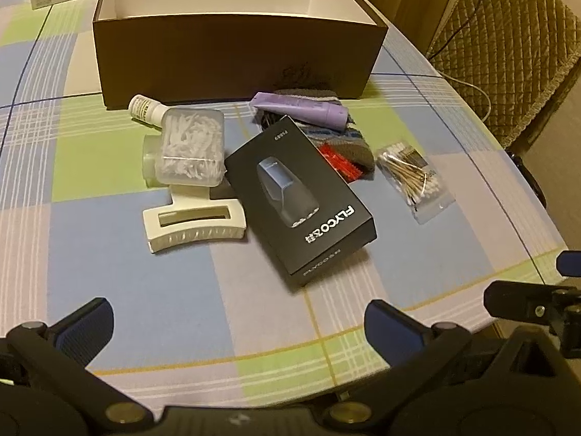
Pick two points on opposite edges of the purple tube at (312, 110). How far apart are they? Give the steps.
Real span ≈ 11.2 cm
Edges: (255, 94), (348, 120)
Apparent span = √((348 − 255)² + (120 − 94)²) = 97 px
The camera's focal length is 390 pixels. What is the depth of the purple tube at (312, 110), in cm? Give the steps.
Depth = focal length × real span ÷ apparent span = 390 × 11.2 ÷ 97 = 45.0 cm
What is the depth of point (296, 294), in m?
0.322
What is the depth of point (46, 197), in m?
0.348
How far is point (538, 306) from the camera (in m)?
0.136
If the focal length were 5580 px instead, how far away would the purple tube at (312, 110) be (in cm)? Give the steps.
Depth = focal length × real span ÷ apparent span = 5580 × 11.2 ÷ 97 = 644.3 cm
